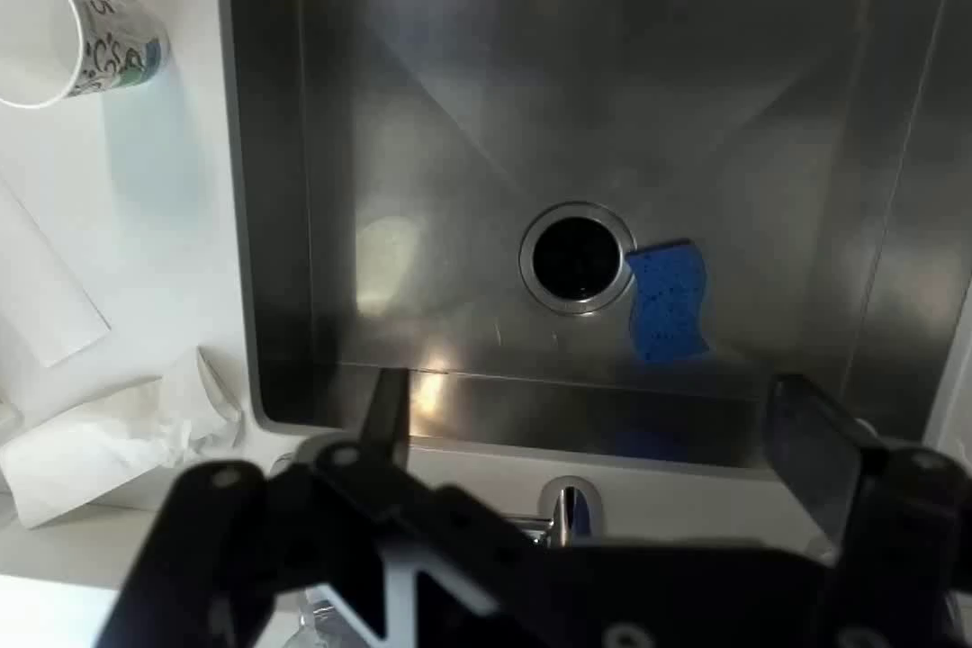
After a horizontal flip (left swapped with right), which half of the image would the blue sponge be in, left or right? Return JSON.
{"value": "left"}
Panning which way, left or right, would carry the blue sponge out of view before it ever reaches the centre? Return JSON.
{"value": "left"}
